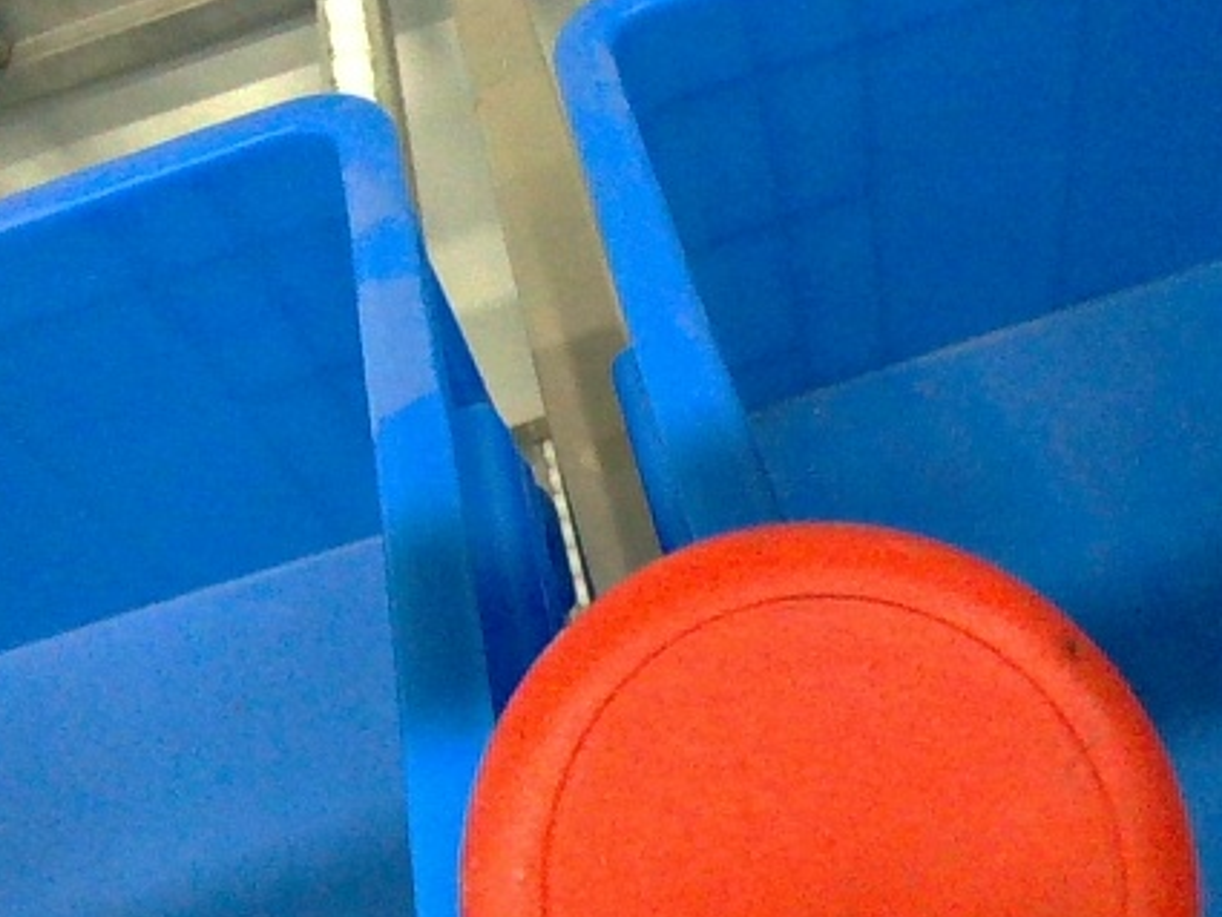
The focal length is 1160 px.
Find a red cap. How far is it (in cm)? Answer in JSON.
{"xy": [832, 889], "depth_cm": 5.9}
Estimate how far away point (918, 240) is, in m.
0.36
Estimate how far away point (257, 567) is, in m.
0.41
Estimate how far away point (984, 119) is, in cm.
33.3
